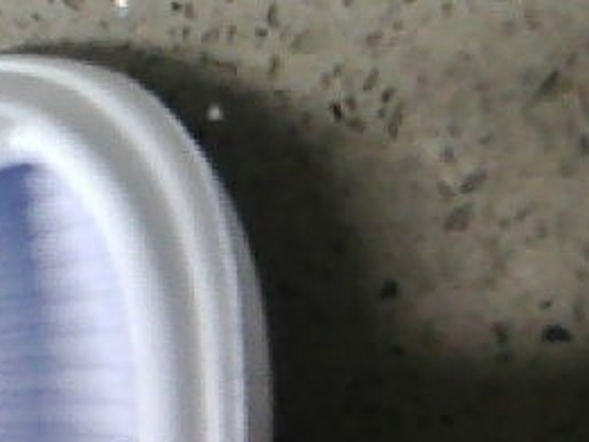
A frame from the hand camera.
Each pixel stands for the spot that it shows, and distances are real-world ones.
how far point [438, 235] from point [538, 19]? About 0.025 m
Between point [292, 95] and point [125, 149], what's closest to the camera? Point [125, 149]
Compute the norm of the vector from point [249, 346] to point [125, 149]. About 0.025 m
